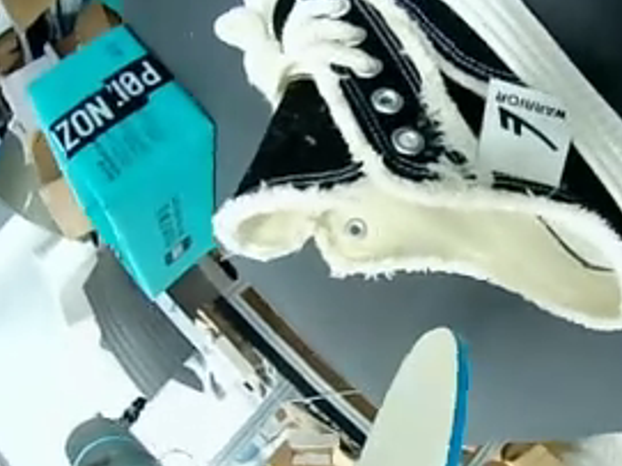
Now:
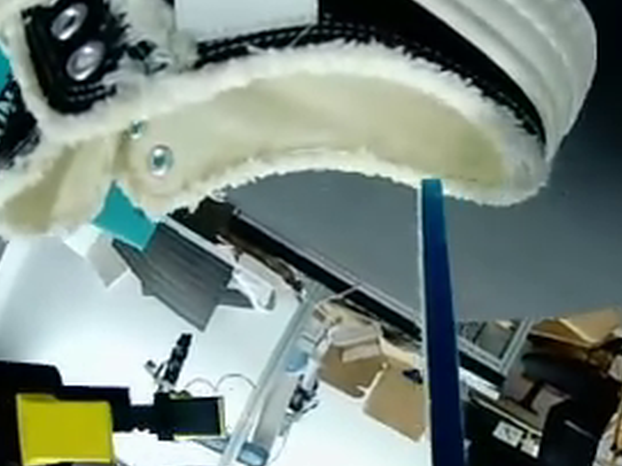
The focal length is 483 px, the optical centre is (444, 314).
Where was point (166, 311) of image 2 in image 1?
[119, 369]
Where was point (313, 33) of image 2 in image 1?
[559, 194]
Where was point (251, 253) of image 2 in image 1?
[229, 337]
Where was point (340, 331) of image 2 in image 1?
[296, 435]
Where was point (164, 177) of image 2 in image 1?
[356, 245]
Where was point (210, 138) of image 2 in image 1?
[402, 227]
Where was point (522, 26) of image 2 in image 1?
out of view
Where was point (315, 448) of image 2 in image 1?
out of view
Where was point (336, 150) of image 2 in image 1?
[494, 267]
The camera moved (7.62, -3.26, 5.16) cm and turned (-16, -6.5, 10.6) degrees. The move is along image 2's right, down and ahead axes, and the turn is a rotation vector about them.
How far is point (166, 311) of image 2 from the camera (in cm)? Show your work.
Match in image 1: (119, 369)
Lens distortion: too large to triangulate
Estimated depth ≈ 302.0 cm
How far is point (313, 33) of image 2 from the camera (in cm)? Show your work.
Match in image 1: (559, 194)
Lens distortion: too large to triangulate
Estimated depth ≈ 9.2 cm
